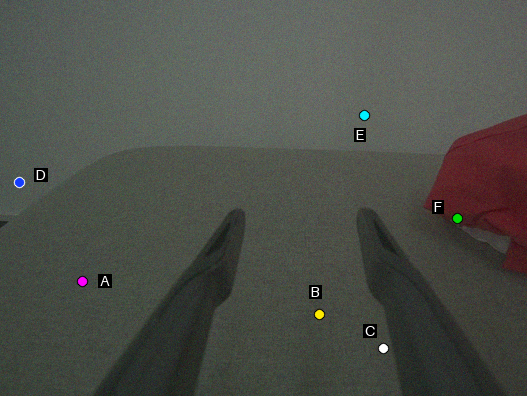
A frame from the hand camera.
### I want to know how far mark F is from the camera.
The scene depth at mark F is 22.7 centimetres.

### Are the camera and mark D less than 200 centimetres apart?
Yes.

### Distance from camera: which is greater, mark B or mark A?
In terms of distance to the camera, between mark B and mark A the larger belongs to mark A.

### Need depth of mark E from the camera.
The distance between the lens and mark E is 60.9 centimetres.

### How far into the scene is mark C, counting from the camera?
Looking through the camera, mark C is about 17.8 centimetres away.

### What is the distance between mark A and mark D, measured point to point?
Mark D lies at a distance from mark A of about 74.8 centimetres.

